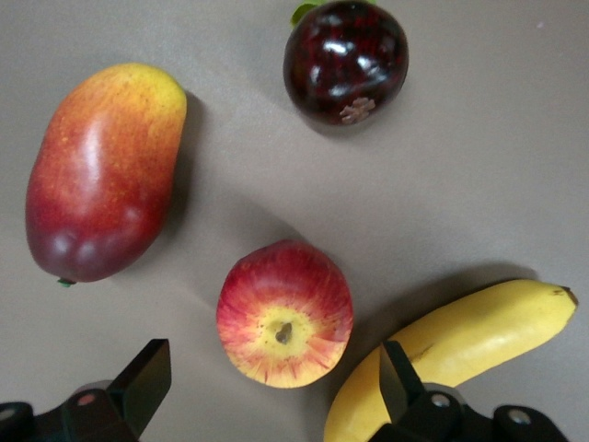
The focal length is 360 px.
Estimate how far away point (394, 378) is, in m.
0.13
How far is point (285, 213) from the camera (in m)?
0.22
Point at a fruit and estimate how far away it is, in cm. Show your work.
Location: (285, 315)
Opposite edges: (258, 249), (311, 382)
Size in the image = √((311 - 258)² + (382 - 249)²) = 143 px
True size ≈ 6.9 cm
Depth = focal length · true size / size in the image = 360 · 6.9 / 143 = 17.4 cm
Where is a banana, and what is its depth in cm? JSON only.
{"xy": [502, 321], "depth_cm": 19.4}
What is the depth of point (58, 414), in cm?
10.4
